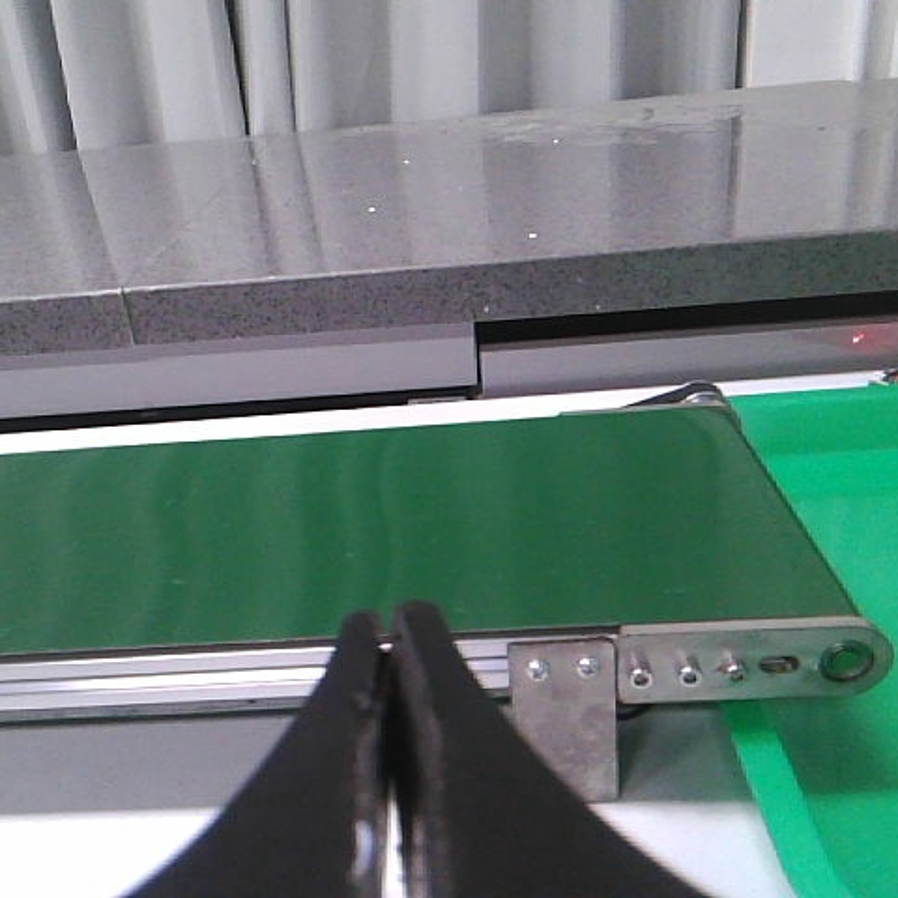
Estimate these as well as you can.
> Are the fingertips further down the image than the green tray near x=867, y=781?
No.
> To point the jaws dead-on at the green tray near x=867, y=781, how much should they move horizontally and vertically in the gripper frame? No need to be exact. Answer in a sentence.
Move the gripper 16 cm to the right and 15 cm down.
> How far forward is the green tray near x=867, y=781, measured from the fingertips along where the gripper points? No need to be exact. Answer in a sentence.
The axial distance from the jaws to the green tray near x=867, y=781 is 15 cm.
